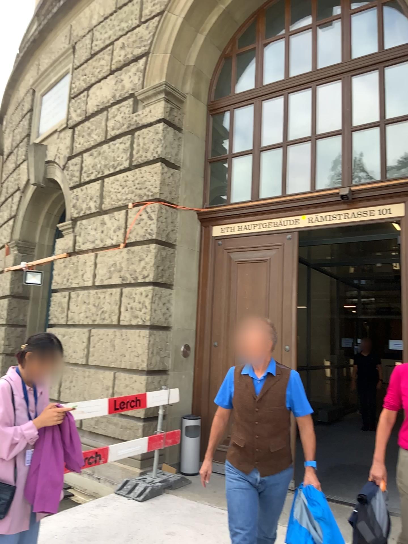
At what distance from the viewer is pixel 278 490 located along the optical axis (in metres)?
2.68

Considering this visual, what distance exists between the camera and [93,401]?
13.7 feet

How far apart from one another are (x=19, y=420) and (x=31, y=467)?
0.75ft

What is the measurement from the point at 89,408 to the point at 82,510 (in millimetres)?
918

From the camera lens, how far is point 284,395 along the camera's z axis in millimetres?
2680

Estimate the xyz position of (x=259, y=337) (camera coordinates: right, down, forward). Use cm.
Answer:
(32, 40, 269)

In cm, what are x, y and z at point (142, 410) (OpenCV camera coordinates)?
(-62, 139, 450)

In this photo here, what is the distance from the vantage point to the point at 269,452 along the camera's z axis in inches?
104

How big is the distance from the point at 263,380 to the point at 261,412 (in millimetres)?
182

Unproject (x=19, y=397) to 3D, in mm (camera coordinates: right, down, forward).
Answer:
(-928, 634, 2262)

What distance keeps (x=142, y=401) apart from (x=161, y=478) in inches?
37.9

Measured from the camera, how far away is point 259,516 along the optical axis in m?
2.59

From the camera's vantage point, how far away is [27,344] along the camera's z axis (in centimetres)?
233

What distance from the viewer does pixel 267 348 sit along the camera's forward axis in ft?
8.92

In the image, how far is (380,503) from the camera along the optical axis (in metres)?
2.69

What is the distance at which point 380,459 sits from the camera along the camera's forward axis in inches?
109
